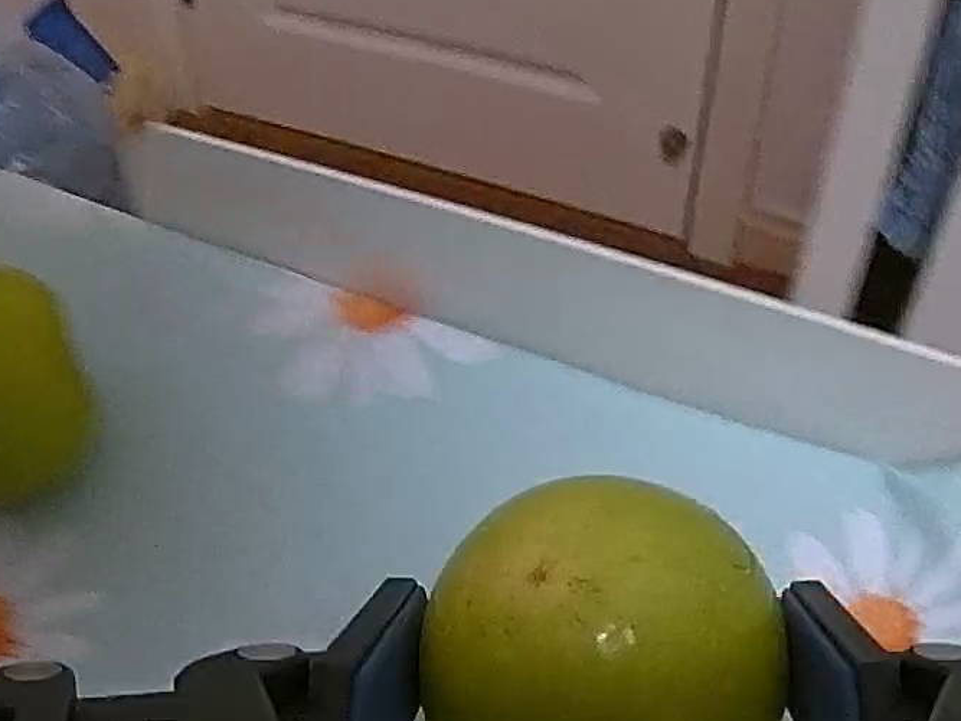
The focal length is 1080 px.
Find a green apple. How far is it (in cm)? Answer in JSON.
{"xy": [600, 635], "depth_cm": 11.1}
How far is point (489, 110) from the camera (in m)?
1.366
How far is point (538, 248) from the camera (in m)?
0.243
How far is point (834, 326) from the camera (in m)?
0.227
